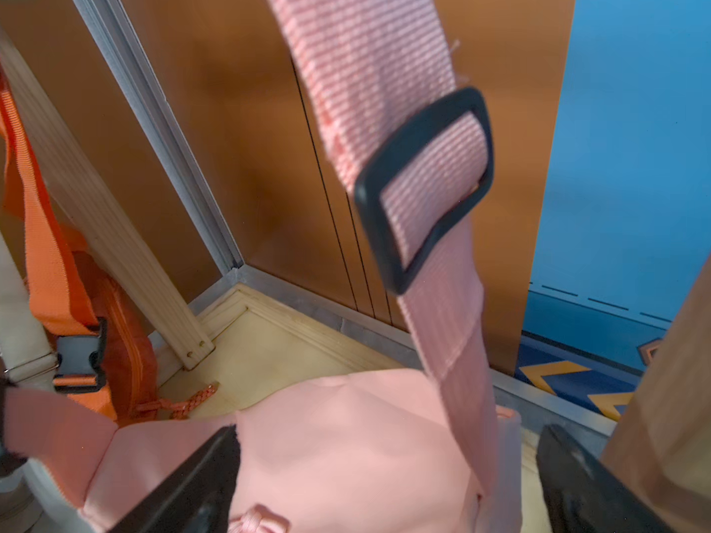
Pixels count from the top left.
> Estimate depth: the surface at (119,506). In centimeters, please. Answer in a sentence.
From the viewpoint of this photo, the surface at (119,506) is 20.9 centimeters away.
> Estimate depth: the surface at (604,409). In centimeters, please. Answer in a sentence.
From the viewpoint of this photo, the surface at (604,409) is 39.3 centimeters away.
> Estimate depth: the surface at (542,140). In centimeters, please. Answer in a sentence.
From the viewpoint of this photo, the surface at (542,140) is 26.2 centimeters away.
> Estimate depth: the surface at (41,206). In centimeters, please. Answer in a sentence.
From the viewpoint of this photo, the surface at (41,206) is 28.9 centimeters away.
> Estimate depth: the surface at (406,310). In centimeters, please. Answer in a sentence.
From the viewpoint of this photo, the surface at (406,310) is 7.6 centimeters away.
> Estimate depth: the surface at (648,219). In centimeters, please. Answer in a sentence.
From the viewpoint of this photo, the surface at (648,219) is 24.8 centimeters away.
